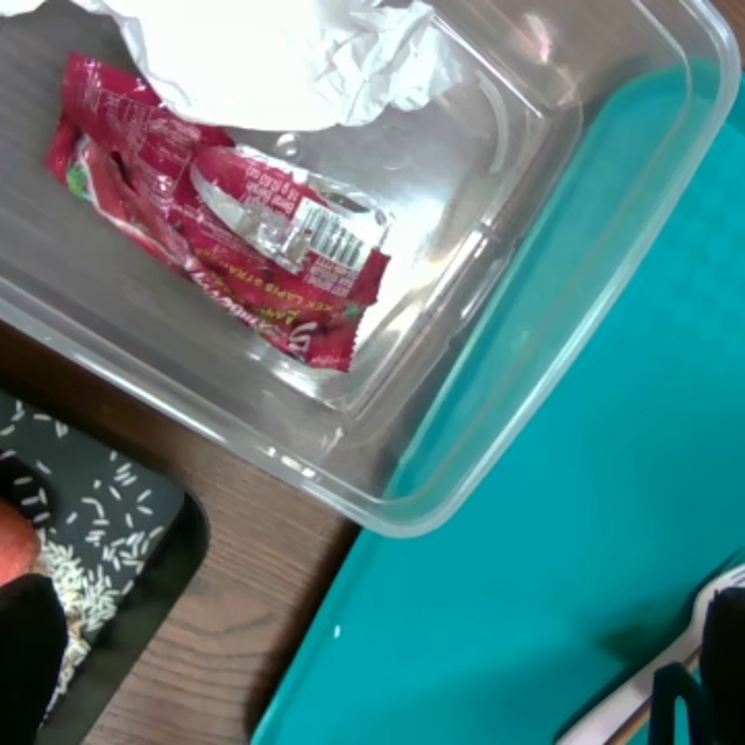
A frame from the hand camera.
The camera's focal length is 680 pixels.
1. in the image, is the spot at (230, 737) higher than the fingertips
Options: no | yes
no
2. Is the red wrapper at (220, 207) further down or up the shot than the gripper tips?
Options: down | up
up
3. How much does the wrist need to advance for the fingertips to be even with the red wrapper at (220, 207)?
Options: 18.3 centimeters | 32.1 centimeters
18.3 centimeters
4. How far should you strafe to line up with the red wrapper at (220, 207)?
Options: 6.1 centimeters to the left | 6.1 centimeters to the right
6.1 centimeters to the left
